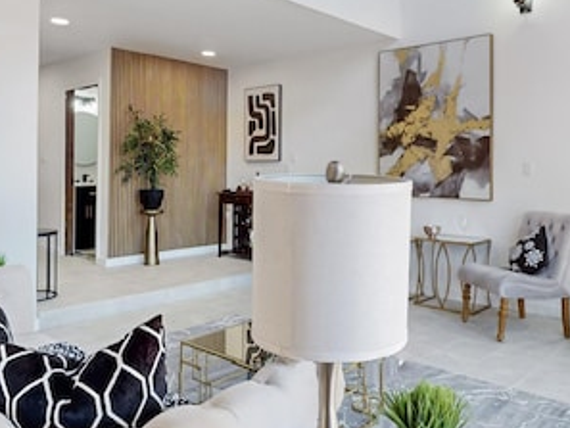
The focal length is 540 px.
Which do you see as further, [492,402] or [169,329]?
[169,329]

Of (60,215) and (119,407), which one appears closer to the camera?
(119,407)

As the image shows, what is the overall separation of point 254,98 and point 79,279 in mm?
2846

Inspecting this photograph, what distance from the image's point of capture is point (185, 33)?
16.8ft

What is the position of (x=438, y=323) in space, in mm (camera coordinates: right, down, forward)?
(1218, 844, 4271)

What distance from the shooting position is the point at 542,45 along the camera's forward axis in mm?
4148

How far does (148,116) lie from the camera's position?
20.4 feet

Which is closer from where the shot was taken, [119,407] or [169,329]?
[119,407]

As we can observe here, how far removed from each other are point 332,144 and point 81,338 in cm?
311

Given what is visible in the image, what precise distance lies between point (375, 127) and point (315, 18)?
53.8 inches

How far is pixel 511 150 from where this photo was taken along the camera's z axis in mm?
4416

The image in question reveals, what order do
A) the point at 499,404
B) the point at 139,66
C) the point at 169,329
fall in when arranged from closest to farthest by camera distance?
the point at 499,404
the point at 169,329
the point at 139,66

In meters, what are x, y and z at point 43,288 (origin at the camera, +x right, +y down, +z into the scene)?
(-2.13, 0.64, 4.98)

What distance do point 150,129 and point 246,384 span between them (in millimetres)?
5177

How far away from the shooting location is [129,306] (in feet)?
15.4

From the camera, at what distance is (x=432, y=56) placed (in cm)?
479

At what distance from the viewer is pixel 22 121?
3.93m

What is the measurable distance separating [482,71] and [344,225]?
4.19 meters

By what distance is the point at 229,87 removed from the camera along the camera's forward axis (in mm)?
6893

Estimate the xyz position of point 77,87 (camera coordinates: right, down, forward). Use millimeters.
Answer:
(-2437, -1522, 6410)

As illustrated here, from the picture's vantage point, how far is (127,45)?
18.6ft

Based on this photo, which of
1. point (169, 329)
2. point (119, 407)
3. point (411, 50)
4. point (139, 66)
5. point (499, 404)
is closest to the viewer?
point (119, 407)

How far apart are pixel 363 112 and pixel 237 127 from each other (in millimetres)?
2002
